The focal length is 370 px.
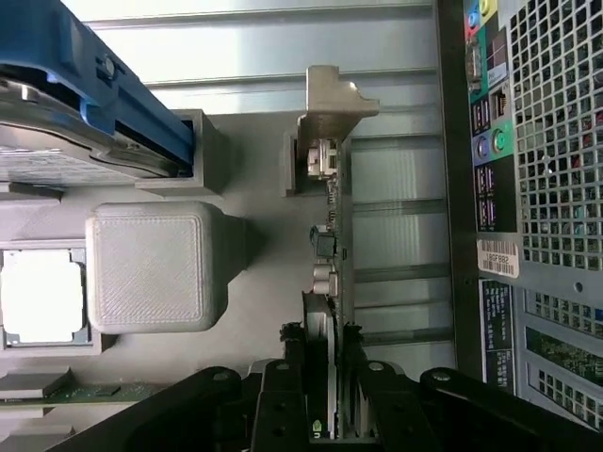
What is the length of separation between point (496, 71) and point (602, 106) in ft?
0.23

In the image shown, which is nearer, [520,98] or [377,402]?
[377,402]

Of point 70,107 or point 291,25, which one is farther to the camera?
point 291,25

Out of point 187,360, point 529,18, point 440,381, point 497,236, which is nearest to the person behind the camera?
point 440,381

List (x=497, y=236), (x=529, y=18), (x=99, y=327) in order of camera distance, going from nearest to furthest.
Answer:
(x=99, y=327), (x=529, y=18), (x=497, y=236)

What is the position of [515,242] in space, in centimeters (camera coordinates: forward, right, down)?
(17.5, 10.2, 0.6)

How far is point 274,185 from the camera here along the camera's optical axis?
0.723 feet

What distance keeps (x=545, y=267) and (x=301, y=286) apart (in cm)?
12.4

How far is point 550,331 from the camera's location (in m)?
0.17

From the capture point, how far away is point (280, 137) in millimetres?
221

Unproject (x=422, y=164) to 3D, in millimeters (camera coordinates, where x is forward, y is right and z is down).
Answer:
(225, 74, -40)

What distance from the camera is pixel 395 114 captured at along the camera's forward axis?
22.5cm

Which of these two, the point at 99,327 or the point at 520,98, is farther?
the point at 520,98

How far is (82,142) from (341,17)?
181mm

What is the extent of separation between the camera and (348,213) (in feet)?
0.74

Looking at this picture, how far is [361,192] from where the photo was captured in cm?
22.6

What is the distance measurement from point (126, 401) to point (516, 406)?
18.8 cm

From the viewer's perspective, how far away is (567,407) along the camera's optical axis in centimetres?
17.1

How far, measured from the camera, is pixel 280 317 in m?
0.22

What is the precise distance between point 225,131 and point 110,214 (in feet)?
0.50

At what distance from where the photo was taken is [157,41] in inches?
8.82

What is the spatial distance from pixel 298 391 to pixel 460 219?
0.515 ft

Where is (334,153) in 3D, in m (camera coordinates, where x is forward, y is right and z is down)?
(0.144, 0.013, -0.030)
